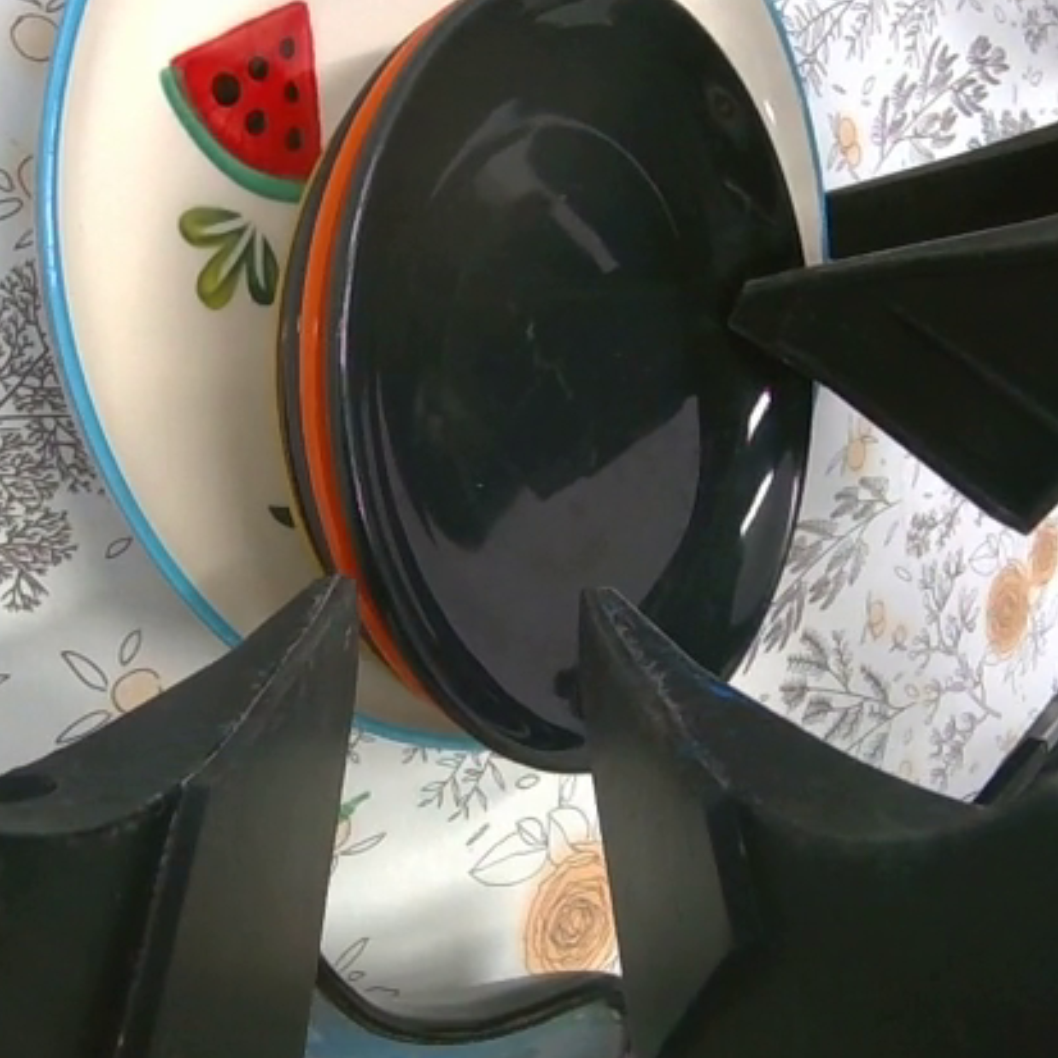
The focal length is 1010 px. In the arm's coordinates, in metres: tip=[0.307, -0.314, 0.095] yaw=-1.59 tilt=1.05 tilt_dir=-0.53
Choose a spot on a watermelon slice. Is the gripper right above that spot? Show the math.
Watermelon slice: pixel (242, 90)
Spot straight below the gripper: (402, 597)
Error right in the picture ≈ -0.013 m
Error up in the picture ≈ 0.086 m
Picture right, in the arm's axes = (cos(yaw), sin(yaw)) = (cos(-1.59), sin(-1.59)) = (-0.019, -1.000)
Picture up, in the arm's axes = (-sin(yaw), cos(yaw)) = (1.000, -0.019)
Move = error right × picture right + error up × picture up = -0.013 × (-0.019, -1.000) + 0.086 × (1.000, -0.019) = (0.086, 0.011) m
Goal = tip + move = (0.307, -0.314) + (0.086, 0.011) = (0.393, -0.303) m
Length of the move = √(0.086² + 0.011²) = 0.087 m
Lined up (within 0.02 m)? 0.087 ≥ 0.02, so no
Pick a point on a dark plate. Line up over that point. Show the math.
Dark plate: pixel (564, 201)
Spot straight below the gripper: (402, 597)
Error right in the picture ≈ 0.043 m
Error up in the picture ≈ 0.072 m
Picture right, in the arm's axes = (cos(yaw), sin(yaw)) = (cos(-1.59), sin(-1.59)) = (-0.019, -1.000)
Picture up, in the arm's axes = (-sin(yaw), cos(yaw)) = (1.000, -0.019)
Move = error right × picture right + error up × picture up = 0.043 × (-0.019, -1.000) + 0.072 × (1.000, -0.019) = (0.071, -0.044) m
Goal = tip + move = (0.307, -0.314) + (0.071, -0.044) = (0.378, -0.358) m
Length of the move = √(0.071² + (-0.044)²) = 0.084 m
Lined up before moving (within 0.02 m)? 0.084 ≥ 0.02, so no
